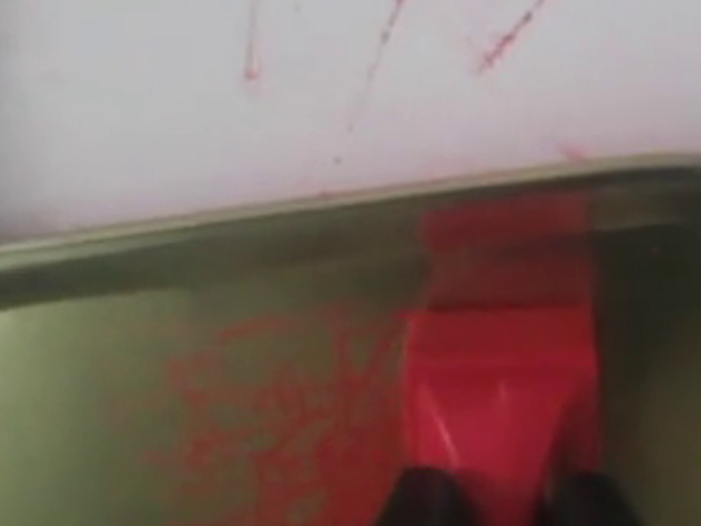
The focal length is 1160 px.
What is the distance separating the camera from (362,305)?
0.139 metres

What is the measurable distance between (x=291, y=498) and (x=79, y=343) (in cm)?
3.2

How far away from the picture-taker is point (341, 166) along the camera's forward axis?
0.135m

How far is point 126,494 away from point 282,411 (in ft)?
0.078

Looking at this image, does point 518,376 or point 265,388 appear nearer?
point 518,376

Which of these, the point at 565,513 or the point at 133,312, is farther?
the point at 133,312

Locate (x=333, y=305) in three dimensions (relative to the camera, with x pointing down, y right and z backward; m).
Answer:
(0.005, -0.002, -0.140)

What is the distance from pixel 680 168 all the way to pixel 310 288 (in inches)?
1.79

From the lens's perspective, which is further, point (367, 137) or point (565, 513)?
point (367, 137)

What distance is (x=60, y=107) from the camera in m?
0.140

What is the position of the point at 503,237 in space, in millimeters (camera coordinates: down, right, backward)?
(-3, 18, -133)

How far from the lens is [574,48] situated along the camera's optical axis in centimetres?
12.7

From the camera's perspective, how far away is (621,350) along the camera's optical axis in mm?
135

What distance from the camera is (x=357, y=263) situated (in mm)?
137

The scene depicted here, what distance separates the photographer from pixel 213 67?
13.5cm

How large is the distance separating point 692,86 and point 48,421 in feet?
0.289

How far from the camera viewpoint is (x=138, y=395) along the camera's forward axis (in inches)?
5.81

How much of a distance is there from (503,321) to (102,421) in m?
0.054

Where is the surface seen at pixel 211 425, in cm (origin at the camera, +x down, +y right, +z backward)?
(2.0, -1.7, -14.7)

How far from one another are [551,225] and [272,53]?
0.037 metres

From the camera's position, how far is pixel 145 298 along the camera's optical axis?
0.143 meters
